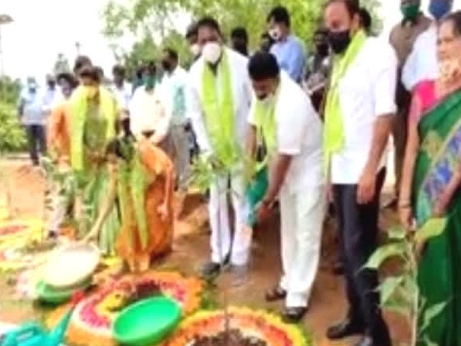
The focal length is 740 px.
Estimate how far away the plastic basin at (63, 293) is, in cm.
509.8
